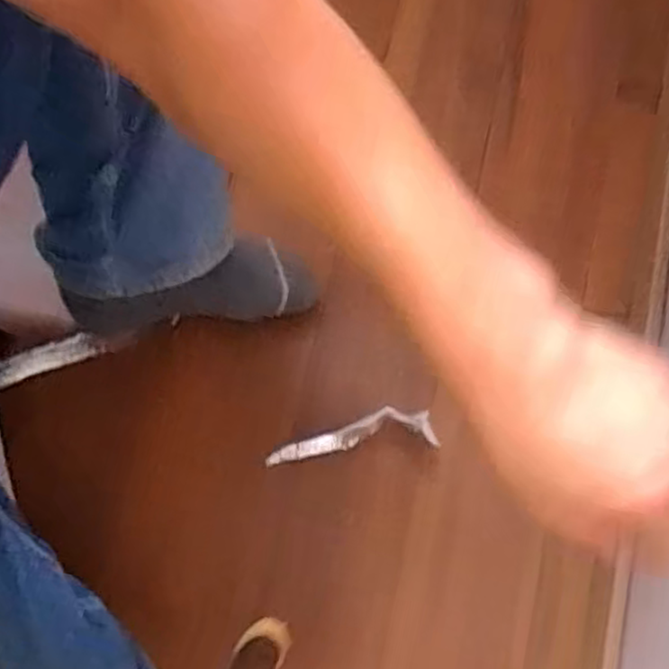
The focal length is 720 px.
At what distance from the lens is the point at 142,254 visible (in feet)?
1.97

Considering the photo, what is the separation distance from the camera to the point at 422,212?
30.7 cm

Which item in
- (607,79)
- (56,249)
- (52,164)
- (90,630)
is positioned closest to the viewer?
(90,630)

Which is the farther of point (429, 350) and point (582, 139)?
point (582, 139)

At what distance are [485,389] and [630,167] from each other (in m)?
0.69

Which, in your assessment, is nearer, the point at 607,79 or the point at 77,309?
the point at 77,309

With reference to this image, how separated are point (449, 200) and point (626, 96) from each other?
668 mm

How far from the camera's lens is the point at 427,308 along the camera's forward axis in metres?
0.31

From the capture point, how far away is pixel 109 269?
61.1 cm

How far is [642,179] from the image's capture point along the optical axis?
886 millimetres

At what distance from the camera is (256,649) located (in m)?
0.47

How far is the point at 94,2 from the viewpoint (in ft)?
1.03

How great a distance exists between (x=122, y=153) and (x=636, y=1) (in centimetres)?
65.8

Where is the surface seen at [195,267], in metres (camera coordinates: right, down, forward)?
(-0.117, -0.054, 0.628)

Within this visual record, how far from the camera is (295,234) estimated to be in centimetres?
72.7

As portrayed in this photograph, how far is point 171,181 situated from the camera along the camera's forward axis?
558mm

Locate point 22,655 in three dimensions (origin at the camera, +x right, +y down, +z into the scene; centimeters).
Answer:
(-20.4, 21.0, 45.2)

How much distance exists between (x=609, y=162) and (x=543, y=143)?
3.38 inches

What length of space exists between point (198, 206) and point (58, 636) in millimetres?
331

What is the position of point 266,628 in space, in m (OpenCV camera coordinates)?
(-0.047, 0.207, 0.482)

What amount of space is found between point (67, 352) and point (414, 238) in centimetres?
49.4

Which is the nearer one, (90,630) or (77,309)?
(90,630)

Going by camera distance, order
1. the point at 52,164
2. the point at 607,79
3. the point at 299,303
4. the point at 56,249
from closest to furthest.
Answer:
the point at 52,164 < the point at 56,249 < the point at 299,303 < the point at 607,79
